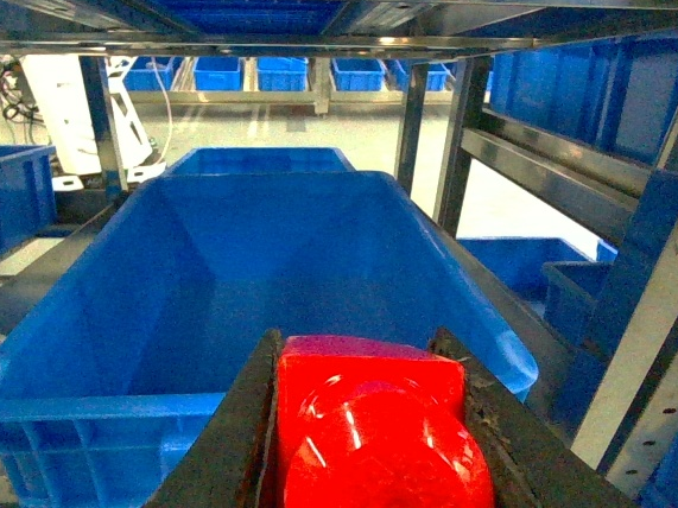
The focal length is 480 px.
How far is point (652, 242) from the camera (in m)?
0.344
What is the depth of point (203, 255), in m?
0.690
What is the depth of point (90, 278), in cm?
40.6
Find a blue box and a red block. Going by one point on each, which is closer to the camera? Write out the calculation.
Blue box: at (88, 412), depth: about 24.5 cm
Red block: at (373, 433), depth: about 6.6 cm
Compare the depths: 6.6 < 24.5
Answer: red block
